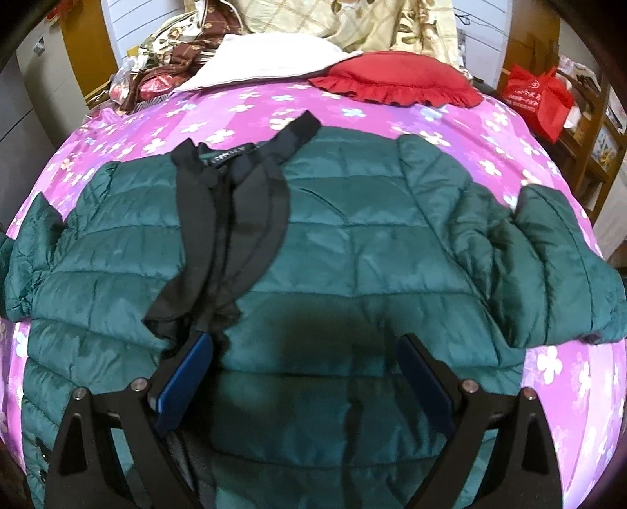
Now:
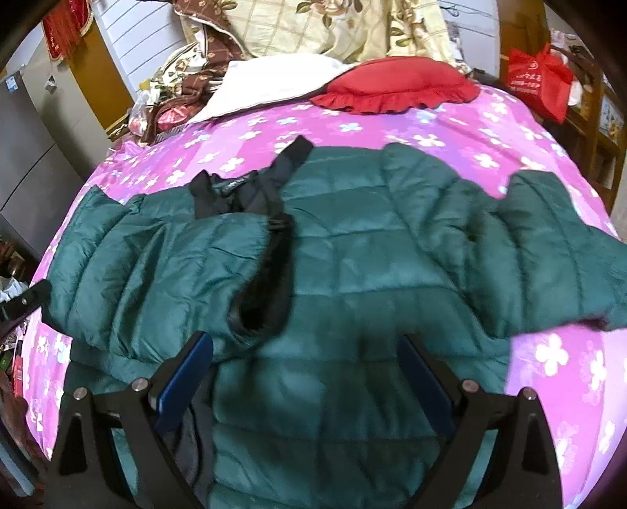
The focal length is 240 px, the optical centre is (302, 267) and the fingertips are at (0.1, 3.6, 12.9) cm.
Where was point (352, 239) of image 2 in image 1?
[371, 232]
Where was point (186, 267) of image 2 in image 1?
[168, 250]
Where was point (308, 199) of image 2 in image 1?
[318, 180]
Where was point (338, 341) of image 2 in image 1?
[362, 351]
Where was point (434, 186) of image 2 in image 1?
[455, 185]
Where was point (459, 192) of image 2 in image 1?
[476, 196]
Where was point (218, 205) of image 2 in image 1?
[206, 177]
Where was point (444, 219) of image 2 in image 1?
[468, 221]
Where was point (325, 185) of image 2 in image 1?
[336, 167]
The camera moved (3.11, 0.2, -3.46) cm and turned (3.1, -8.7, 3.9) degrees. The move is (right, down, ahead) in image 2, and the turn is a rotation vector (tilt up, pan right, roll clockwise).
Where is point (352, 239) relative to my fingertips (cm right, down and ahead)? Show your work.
In image 1: (371, 232)
Lens distortion: small
Corrected for the turn = (371, 232) rotated by (-3.1, 8.7, -3.9) degrees = (410, 237)
Shift in x = 410 − 352 = 58 px
Pixels from centre = 410 − 302 = 108 px
Depth = (focal length × move right − pixels from centre × move ahead) / shift = (240 × 3.11 − 108 × (-3.46)) / 58 = (746.4 − (-373.68)) / 58 = 1120.08 / 58 = 19.3 cm
Right of the camera = (x − centre x) × depth / focal length = (352 − 302) × 19.3 / 240 = 4.0 cm
Down from the camera = (y − centre y) × depth / focal length = (239 − 267) × 19.3 / 240 = -2.3 cm
Offset = (right, down, depth) − fingertips = (4.0, -2.3, 19.3) − (0.1, 3.6, 12.9) = (3.9, -5.9, 6.4) cm
If I closed now, would that point be between the fingertips? no
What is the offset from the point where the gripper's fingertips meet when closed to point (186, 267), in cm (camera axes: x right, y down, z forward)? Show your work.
In image 1: (168, 250)
Lens distortion: noticeable, but triangulation still works here
Corrected for the turn = (168, 250) rotated by (-3.1, 8.7, -3.9) degrees = (212, 271)
Shift in x = 212 − 186 = 26 px
Pixels from centre = 212 − 302 = -90 px
Depth = (focal length × move right − pixels from centre × move ahead) / shift = (240 × 3.11 − (-90) × (-3.46)) / 26 = (746.4 − 311.4) / 26 = 435 / 26 = 16.7 cm
Right of the camera ≈ -8.8 cm
Down from the camera ≈ 0.0 cm
Offset = (right, down, depth) − fingertips = (-8.8, 0.0, 16.7) − (0.1, 3.6, 12.9) = (-8.9, -3.6, 3.8) cm
If I closed now, would that point be between the fingertips? no
